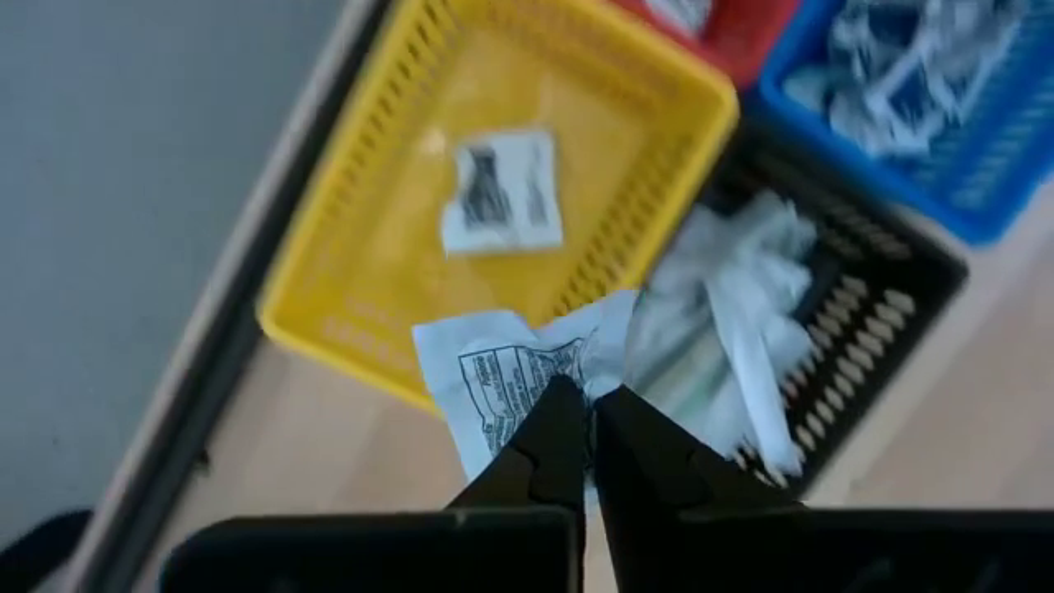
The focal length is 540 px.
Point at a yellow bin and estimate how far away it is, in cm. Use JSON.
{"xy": [485, 66], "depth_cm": 21.9}
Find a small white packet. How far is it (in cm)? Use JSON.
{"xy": [503, 211], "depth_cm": 22.6}
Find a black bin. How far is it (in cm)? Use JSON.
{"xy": [886, 277], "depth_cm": 22.5}
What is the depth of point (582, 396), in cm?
9.5
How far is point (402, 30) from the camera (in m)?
0.17
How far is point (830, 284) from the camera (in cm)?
24.6
